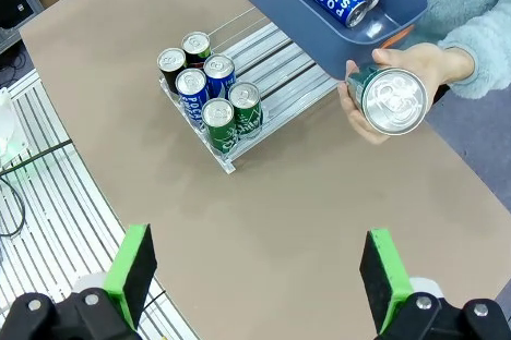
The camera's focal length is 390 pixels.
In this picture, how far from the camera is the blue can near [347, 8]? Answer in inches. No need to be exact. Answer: 23 inches
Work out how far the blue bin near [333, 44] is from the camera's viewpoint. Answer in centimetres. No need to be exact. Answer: 55 centimetres
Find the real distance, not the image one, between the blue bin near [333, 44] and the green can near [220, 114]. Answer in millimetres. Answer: 208 millimetres
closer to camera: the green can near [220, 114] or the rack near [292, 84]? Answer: the green can
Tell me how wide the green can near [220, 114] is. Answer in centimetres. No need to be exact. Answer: 5 centimetres
